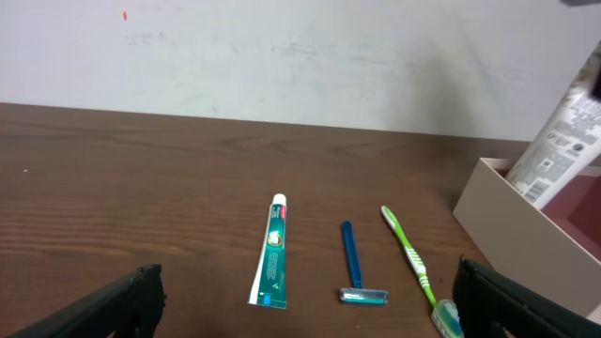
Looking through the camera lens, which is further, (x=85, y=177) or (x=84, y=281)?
(x=85, y=177)

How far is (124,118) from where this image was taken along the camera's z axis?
54.9cm

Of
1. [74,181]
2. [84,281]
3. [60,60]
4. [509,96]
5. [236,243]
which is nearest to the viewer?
[84,281]

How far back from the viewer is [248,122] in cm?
60.1

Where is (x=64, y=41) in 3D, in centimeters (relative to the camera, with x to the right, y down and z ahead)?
(-39.4, -21.2, 49.8)

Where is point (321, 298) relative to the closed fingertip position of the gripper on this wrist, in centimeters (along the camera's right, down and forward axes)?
(1.8, 8.6, 18.9)

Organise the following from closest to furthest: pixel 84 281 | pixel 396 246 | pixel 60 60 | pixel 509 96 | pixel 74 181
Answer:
pixel 84 281 → pixel 396 246 → pixel 74 181 → pixel 60 60 → pixel 509 96

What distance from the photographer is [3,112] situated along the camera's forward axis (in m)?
0.515

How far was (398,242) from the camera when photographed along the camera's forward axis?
36.1 cm

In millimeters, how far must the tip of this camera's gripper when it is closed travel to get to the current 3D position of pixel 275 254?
217

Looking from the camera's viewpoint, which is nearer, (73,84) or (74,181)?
(74,181)

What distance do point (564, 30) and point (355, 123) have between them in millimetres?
423

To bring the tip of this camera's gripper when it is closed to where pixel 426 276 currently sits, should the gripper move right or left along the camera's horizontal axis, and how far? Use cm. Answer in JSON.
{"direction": "right", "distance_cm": 13.2}

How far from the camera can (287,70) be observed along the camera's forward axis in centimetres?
55.9

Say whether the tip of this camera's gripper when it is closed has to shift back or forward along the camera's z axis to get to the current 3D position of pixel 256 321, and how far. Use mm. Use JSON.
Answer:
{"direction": "forward", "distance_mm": 161}

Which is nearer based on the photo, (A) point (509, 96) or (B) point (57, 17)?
(B) point (57, 17)

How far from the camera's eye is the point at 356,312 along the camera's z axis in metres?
0.276

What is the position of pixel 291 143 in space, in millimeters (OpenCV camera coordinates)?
(-20, -48, 548)

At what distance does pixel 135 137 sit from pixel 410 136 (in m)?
0.522

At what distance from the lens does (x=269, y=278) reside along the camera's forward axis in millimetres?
286

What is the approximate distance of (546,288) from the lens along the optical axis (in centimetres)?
27.8

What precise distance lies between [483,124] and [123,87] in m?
0.729

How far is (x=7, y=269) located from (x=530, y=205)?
490mm

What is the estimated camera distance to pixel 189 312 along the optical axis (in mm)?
256

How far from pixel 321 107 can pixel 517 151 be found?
1.414ft

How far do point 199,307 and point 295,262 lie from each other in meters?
0.101

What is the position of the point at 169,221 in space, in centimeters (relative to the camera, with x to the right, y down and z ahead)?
(-15.1, 5.8, 34.5)
